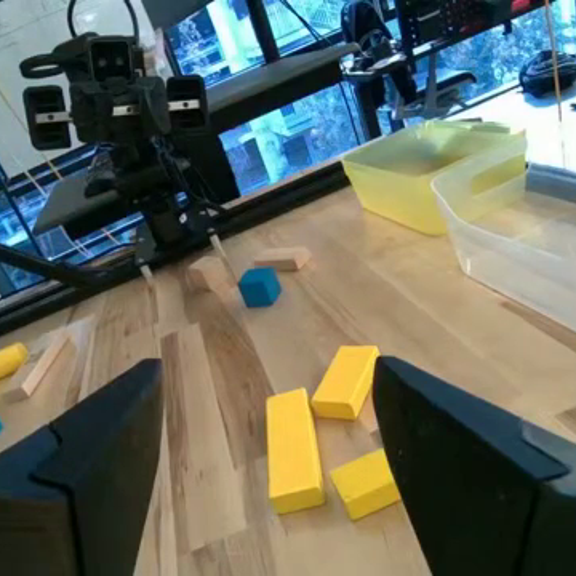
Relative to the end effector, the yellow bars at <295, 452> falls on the right.
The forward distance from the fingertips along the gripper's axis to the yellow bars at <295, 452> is 16.3 cm.
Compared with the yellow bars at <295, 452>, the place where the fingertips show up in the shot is higher.
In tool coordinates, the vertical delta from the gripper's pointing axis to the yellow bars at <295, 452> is 14.6 cm down.
